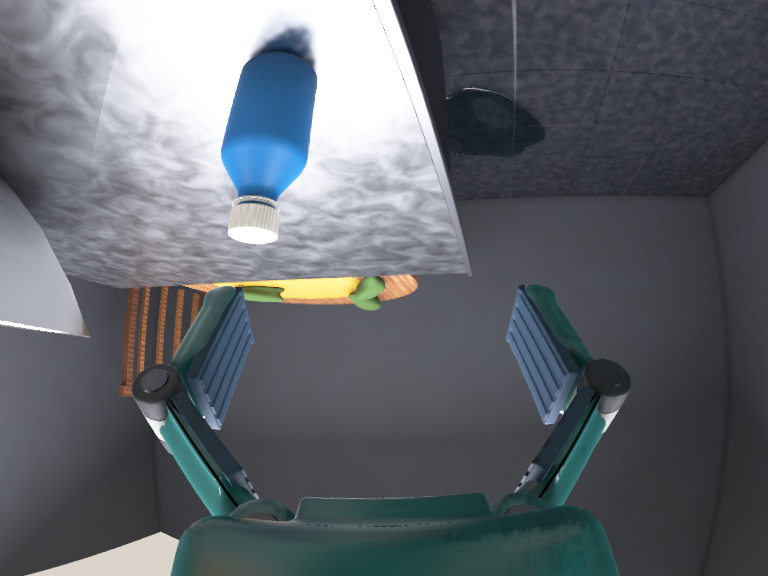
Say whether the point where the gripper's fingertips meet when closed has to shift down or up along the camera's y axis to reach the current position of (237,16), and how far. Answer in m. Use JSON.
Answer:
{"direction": "up", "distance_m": 0.183}

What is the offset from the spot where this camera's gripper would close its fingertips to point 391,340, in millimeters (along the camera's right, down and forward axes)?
(45, 298, 2097)

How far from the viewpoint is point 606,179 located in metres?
1.83

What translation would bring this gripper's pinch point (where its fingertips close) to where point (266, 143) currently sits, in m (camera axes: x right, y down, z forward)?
(-0.070, -0.096, 0.077)

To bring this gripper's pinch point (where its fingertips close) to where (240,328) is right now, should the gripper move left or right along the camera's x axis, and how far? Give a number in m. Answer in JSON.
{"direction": "left", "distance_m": 0.048}

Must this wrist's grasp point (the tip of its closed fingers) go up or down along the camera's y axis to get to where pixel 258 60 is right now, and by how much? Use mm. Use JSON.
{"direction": "up", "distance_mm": 166}

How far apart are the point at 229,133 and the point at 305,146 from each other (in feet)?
0.17

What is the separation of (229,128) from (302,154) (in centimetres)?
5.2

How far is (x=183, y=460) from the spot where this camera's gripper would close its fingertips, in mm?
82

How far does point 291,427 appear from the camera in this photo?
2.30 metres

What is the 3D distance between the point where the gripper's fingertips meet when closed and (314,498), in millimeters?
84

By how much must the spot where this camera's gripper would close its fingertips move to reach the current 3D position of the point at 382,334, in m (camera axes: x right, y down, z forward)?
(-0.008, 0.265, 2.119)

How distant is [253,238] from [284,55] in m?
0.13

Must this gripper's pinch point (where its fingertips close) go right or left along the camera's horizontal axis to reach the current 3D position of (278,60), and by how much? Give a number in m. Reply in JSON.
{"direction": "left", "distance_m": 0.071}

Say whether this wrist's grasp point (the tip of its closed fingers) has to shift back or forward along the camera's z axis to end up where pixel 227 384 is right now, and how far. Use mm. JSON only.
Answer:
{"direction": "back", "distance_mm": 24}

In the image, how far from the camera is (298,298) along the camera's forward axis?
169.1cm

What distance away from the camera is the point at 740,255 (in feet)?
4.93

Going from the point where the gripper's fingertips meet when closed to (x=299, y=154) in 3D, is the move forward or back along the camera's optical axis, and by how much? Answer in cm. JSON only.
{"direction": "forward", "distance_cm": 9.4}

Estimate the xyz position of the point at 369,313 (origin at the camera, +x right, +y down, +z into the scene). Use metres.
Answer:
(-0.087, 0.153, 2.301)

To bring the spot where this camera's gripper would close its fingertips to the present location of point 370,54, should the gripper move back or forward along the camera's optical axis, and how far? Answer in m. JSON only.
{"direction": "forward", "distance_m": 0.099}
